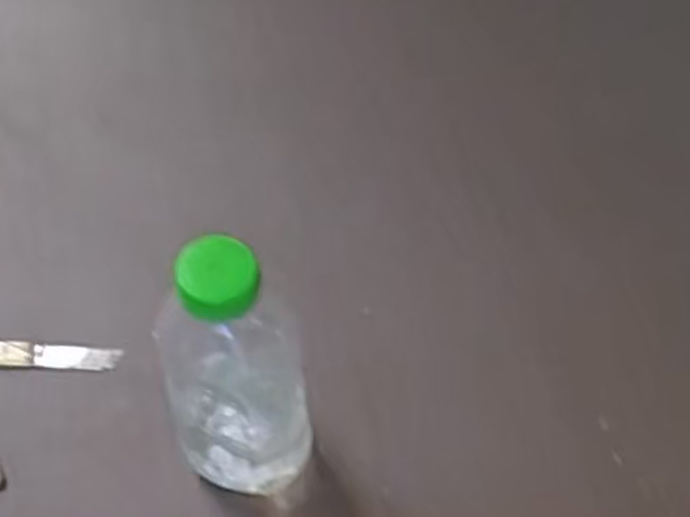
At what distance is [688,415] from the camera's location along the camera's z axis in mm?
599

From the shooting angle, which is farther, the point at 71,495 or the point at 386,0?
the point at 386,0

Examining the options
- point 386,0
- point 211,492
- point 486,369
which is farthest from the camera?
point 386,0

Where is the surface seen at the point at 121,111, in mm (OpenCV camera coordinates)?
(-189, -124, 728)

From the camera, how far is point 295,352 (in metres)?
0.510

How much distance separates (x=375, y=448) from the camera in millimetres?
604

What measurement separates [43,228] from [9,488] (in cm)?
21.5

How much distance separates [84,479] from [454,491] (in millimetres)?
248

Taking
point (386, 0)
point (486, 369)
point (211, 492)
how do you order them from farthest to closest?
point (386, 0) > point (486, 369) > point (211, 492)

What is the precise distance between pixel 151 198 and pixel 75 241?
69 millimetres

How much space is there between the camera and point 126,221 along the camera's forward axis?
67.5cm

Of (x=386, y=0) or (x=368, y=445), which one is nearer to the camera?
(x=368, y=445)

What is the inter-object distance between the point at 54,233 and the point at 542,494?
0.420 m

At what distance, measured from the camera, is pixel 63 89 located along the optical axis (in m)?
0.744

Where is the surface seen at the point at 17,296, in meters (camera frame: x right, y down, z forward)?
(-0.249, 0.029, 0.656)

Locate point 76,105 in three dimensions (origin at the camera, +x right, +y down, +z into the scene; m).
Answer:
(-0.230, -0.131, 0.737)

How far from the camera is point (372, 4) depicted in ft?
3.268

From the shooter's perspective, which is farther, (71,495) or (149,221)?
(149,221)

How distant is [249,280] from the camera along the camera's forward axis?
0.411m

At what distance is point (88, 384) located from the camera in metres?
0.604

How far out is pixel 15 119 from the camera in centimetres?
73.8

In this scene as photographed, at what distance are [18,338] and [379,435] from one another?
0.269m

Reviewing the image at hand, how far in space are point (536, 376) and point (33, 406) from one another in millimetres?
353
